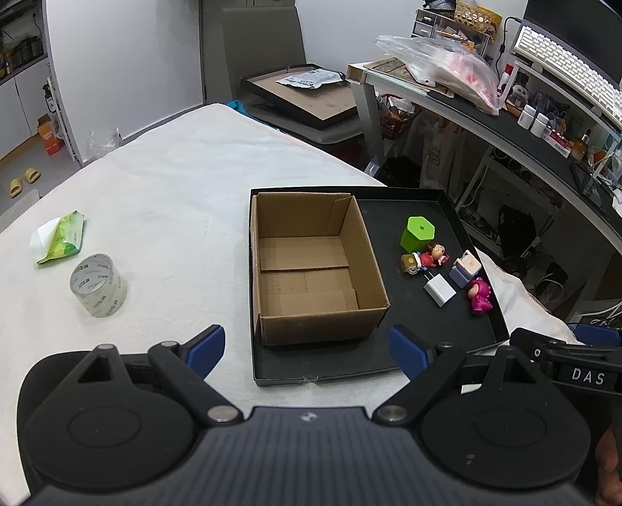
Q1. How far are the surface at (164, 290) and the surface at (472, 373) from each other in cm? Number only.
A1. 41.7

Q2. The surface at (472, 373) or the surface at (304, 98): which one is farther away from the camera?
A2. surface at (304, 98)

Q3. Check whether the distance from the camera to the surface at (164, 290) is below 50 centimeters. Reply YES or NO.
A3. YES

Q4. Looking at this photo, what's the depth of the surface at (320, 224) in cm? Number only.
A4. 46.3

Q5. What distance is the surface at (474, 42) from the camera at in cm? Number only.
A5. 49.3

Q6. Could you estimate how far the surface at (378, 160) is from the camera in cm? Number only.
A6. 87.9

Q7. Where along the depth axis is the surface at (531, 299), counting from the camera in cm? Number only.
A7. 44.3

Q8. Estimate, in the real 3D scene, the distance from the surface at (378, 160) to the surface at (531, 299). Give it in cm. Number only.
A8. 63.0

